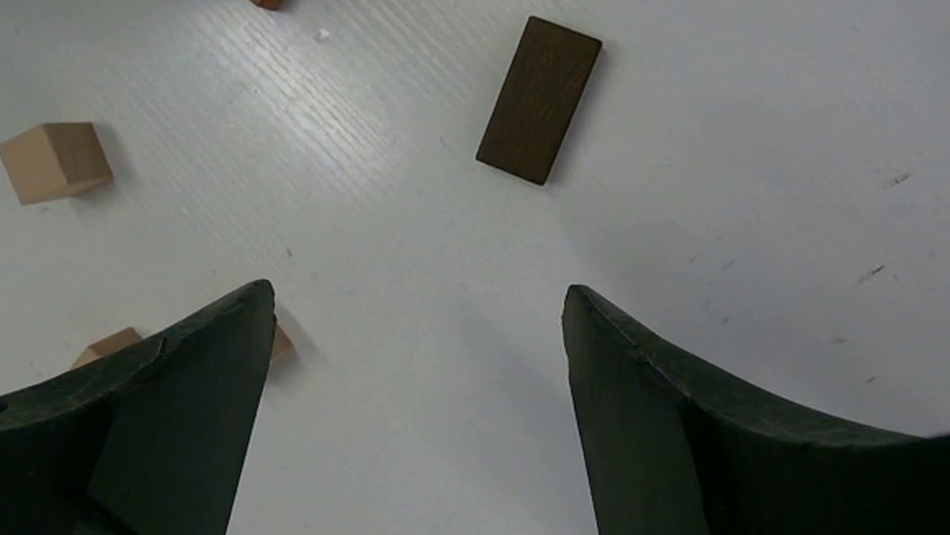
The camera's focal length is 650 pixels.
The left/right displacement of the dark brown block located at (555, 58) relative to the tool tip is 4.8 cm to the right.
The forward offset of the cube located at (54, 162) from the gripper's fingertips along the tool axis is 12.0 cm.
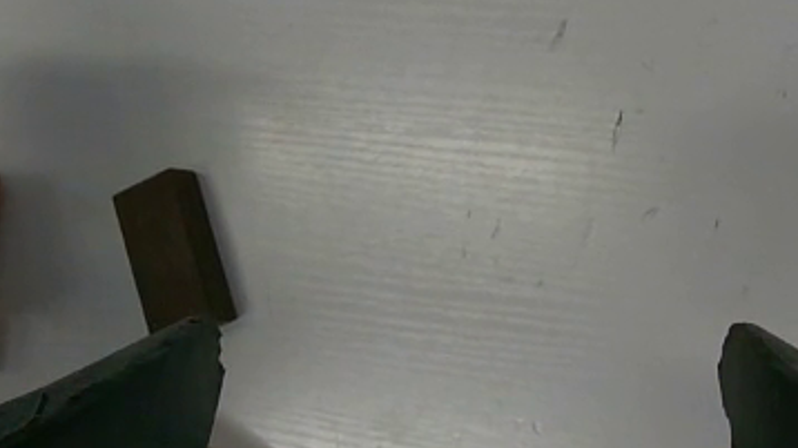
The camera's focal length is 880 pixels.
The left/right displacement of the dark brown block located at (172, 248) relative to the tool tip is 11.4 cm to the left.
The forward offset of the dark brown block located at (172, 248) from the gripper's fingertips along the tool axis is 11.6 cm.
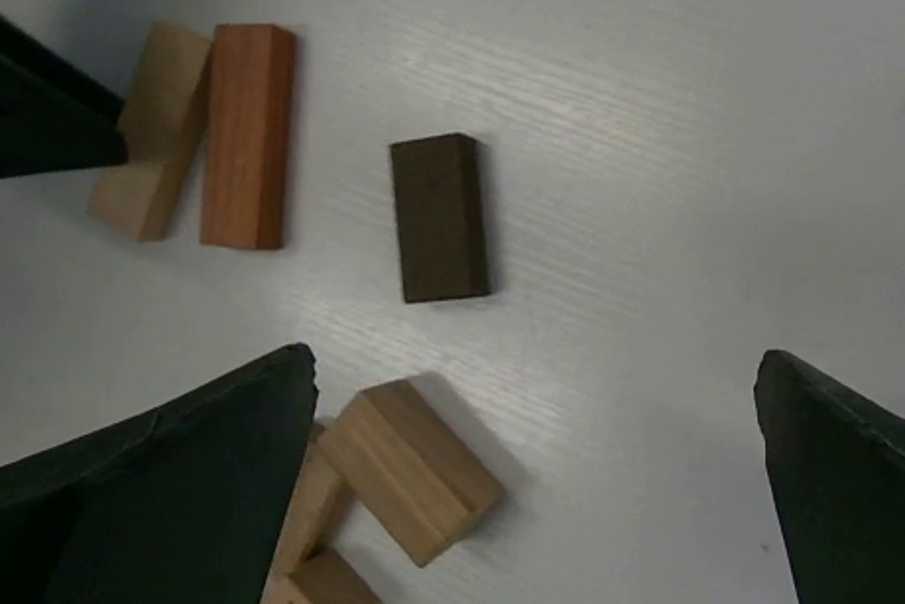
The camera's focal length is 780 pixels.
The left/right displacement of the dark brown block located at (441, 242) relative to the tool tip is 3.8 cm to the left.
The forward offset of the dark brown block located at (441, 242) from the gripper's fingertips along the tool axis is 10.4 cm.
